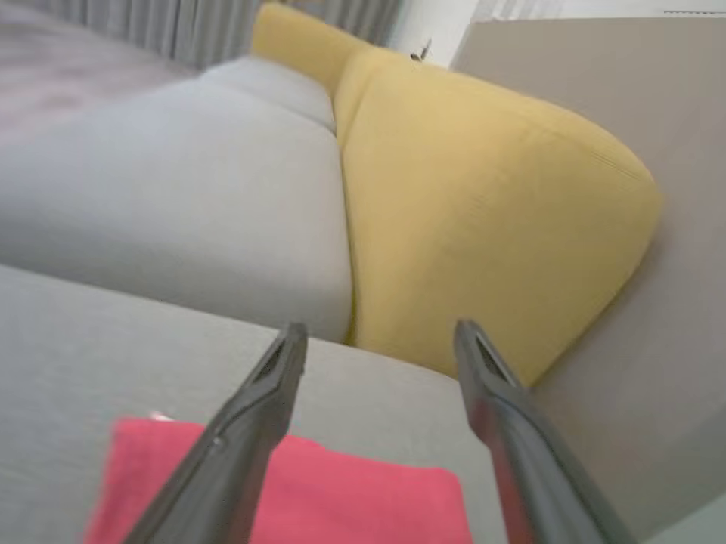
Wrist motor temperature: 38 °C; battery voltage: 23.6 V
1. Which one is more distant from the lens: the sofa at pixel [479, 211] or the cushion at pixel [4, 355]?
sofa
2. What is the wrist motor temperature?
38 °C
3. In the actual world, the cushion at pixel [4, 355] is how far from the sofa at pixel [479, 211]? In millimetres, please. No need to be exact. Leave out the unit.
455
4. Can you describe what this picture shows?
A gripper's two dark fingers are over a pinkish-red item, with a sofa that has a grey seat and a yellow backrest behind it.
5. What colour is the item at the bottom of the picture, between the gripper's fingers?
Pinkish red
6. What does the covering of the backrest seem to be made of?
Fabric
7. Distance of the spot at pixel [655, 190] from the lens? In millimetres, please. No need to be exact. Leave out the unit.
463
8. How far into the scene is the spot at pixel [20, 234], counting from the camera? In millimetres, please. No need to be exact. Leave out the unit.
455
